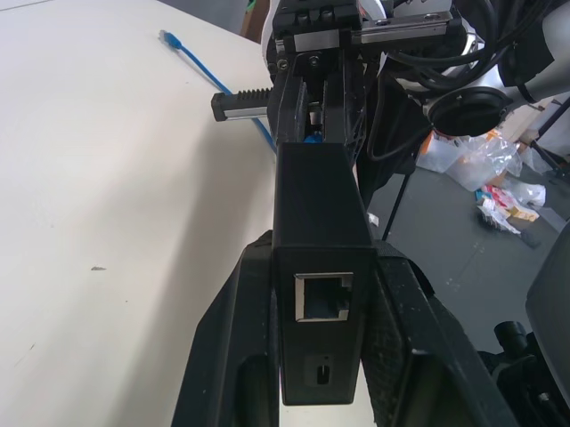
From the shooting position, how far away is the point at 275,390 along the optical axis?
61 millimetres

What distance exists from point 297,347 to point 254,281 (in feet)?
0.073

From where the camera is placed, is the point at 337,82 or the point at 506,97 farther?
the point at 506,97

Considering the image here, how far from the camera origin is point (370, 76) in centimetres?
17.1

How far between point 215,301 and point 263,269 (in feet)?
0.036

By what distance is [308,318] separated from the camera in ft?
0.247

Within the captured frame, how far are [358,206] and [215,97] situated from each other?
0.165 metres

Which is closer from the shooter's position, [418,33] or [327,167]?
[327,167]

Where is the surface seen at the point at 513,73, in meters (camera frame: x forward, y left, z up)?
(0.275, -0.181, 0.113)

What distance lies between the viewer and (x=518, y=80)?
27.6cm

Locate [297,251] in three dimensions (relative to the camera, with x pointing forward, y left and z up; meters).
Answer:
(0.068, -0.002, -0.007)

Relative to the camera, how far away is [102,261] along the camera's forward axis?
0.576ft

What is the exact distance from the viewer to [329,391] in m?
0.085

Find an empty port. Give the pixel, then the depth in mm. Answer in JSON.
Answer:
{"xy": [322, 296], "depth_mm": 73}

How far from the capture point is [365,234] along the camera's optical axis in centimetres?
7.2

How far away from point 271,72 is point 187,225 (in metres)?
0.102

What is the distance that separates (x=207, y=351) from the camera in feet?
0.199
